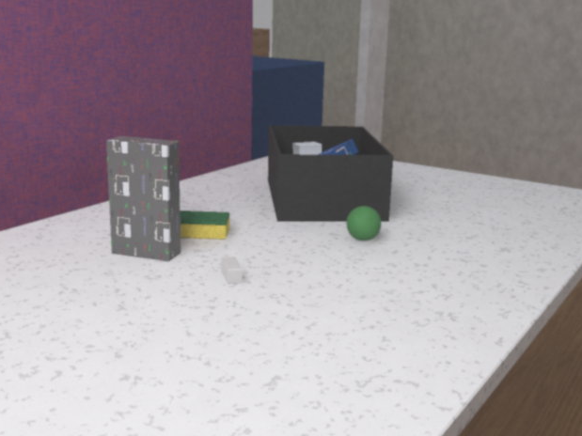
Query: What distance is the ball located at (x=363, y=224) from the camera at?
Result: 47 inches
Query: What distance is the box located at (x=144, y=197) from the camera at?
Result: 43 inches
Query: What distance is the surface at (x=308, y=419) from the camera at?
Result: 28 inches
Query: What distance is the block located at (x=231, y=270) from the camera at?
Result: 40 inches
Query: What distance is the surface at (x=324, y=167) from the camera at?
Result: 51 inches
Query: What distance is the surface at (x=43, y=278) from the camera at?
Result: 40 inches
